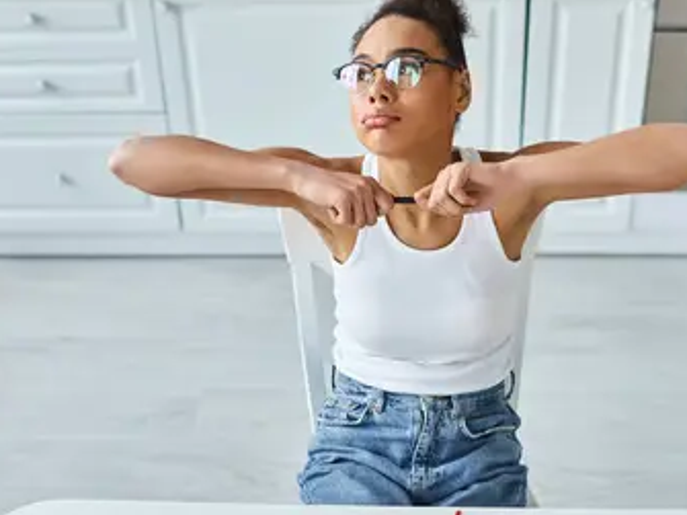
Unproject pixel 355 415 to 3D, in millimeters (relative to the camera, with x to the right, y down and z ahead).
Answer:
(17, 216, 1675)

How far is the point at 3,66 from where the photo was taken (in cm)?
296

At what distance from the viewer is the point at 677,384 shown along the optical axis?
2723 millimetres

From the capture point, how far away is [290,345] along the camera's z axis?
289cm

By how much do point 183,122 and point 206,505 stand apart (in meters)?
1.67

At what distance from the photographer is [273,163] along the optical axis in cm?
158

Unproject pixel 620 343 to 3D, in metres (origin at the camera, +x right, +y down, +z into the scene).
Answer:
(0.65, 0.20, 2.86)

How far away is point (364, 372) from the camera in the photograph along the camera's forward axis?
168 centimetres

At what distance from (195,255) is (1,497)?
94 cm

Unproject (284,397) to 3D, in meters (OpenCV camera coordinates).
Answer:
(-0.13, 0.31, 2.72)

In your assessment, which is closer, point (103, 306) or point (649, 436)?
point (649, 436)

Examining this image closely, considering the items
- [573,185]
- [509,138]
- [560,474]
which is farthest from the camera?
[509,138]

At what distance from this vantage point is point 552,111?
2.92 m

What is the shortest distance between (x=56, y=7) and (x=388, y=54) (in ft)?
5.04

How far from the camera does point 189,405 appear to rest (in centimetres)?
271

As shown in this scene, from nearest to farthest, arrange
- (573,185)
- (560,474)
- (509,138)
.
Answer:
(573,185)
(560,474)
(509,138)

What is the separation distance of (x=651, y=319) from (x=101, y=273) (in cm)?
139

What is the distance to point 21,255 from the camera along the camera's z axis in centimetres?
325

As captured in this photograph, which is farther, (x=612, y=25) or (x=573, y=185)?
(x=612, y=25)

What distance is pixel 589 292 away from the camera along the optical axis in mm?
3033

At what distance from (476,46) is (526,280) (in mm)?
1182

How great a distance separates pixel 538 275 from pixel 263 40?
90cm

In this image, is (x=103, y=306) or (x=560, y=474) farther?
(x=103, y=306)
